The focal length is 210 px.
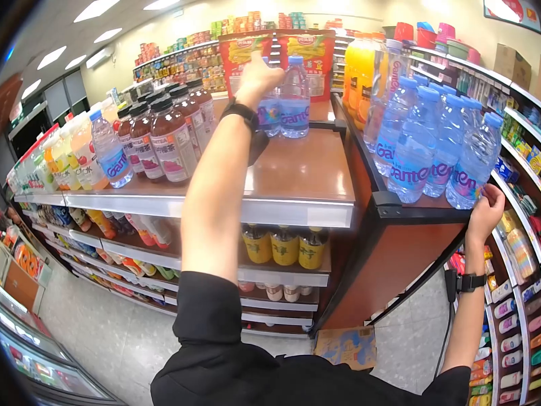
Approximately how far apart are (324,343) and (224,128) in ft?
3.50

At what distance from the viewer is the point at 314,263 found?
491mm

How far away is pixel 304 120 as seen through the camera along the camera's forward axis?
0.44 m

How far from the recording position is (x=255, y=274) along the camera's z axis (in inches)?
21.23

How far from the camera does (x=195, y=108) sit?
1.237 ft

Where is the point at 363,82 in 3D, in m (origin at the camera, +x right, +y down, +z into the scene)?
(0.220, -0.296, 0.407)

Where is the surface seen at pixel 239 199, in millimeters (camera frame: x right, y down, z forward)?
(-41, -4, 271)

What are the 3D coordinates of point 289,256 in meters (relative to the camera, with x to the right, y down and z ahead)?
(0.046, 0.130, 0.495)

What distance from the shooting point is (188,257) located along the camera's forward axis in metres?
0.22

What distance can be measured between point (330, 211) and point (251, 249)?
246mm

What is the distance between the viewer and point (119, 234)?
0.68 m

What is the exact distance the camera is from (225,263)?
22.6 centimetres

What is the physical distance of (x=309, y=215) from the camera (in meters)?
0.33

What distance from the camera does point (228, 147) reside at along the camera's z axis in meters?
0.26

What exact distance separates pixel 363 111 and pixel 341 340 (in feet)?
3.43
